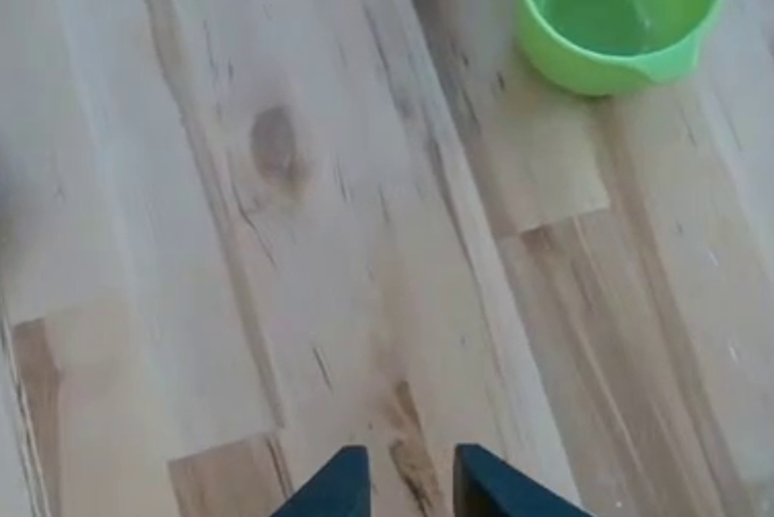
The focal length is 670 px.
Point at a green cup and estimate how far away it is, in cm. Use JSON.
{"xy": [610, 38], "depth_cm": 24.5}
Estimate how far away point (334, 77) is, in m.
0.251
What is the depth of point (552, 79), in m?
0.237
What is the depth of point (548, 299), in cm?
23.6
